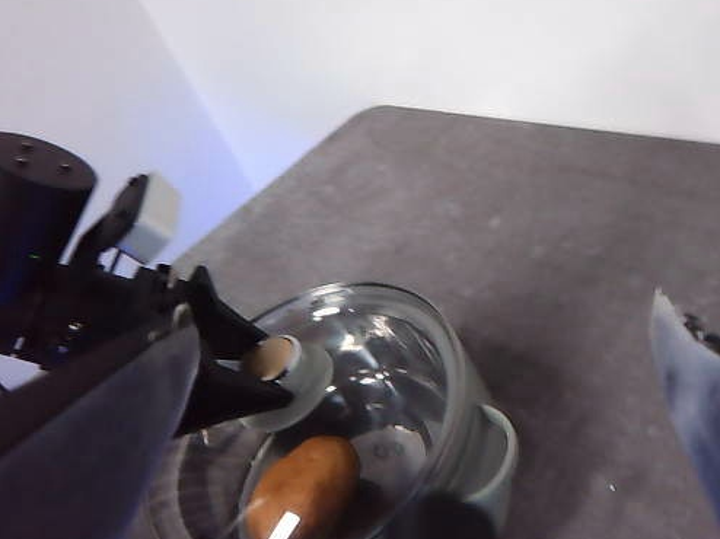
* **gripper approach distance the orange-brown potato:** 0.24 metres
* **wrist frame vert delta from the gripper's centerline to the orange-brown potato:** down: 0.28 metres
* **the orange-brown potato L/R of the jaws:** left
